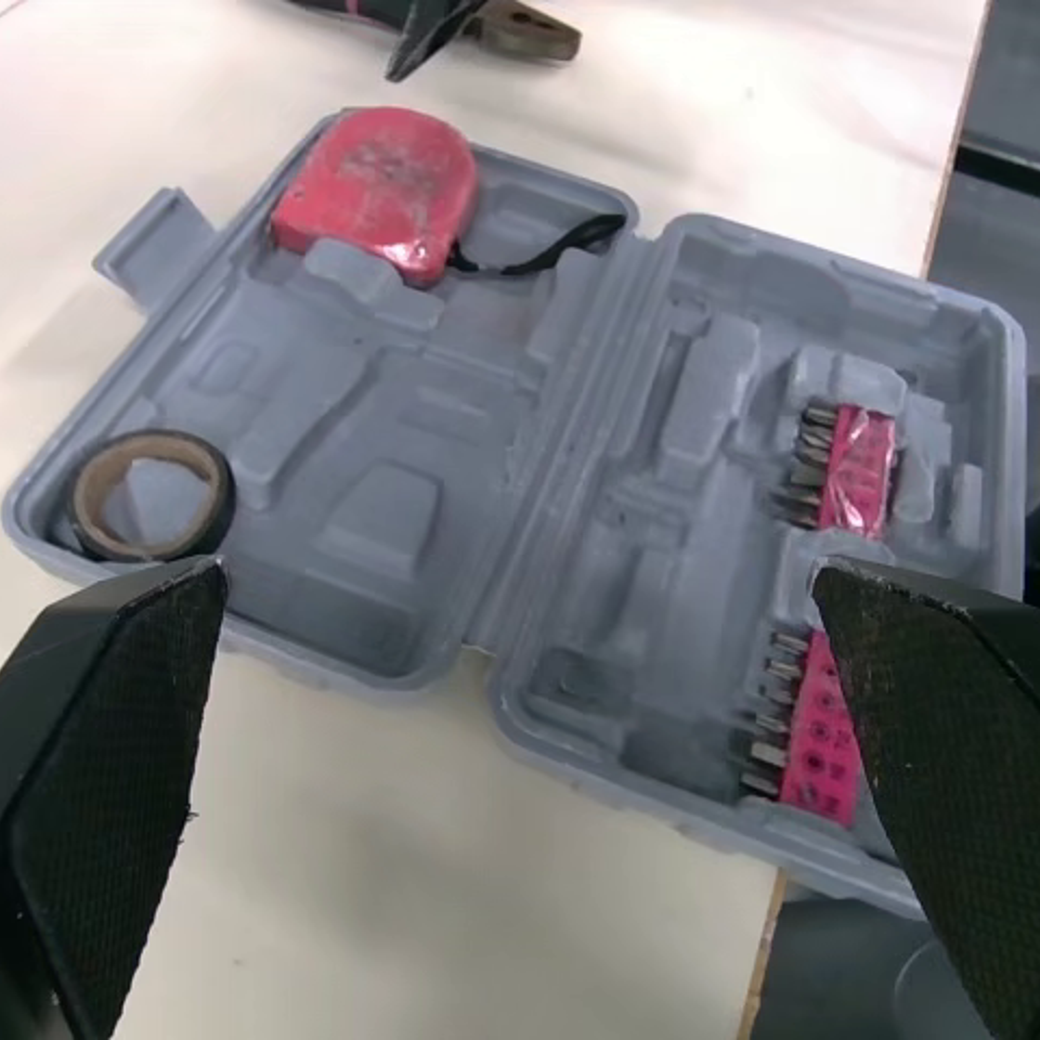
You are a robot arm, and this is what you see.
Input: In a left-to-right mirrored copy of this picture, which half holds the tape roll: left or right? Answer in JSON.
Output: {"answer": "right"}
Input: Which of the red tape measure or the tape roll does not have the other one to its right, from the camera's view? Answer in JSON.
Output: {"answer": "the red tape measure"}
